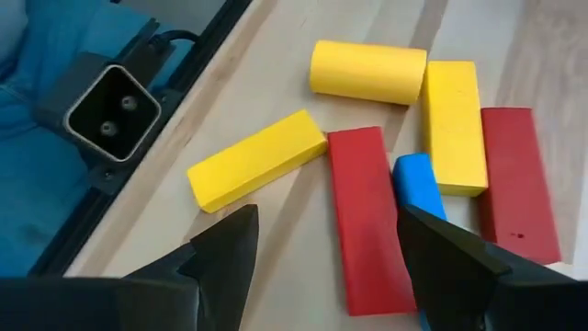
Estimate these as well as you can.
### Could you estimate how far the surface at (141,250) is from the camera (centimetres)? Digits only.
16.2

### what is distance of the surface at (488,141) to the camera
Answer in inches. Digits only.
5.8

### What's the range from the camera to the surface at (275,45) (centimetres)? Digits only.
20.9

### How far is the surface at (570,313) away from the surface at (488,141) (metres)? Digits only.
0.119

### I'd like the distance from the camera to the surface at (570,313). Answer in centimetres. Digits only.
4.5

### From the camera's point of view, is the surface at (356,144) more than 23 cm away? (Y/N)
N

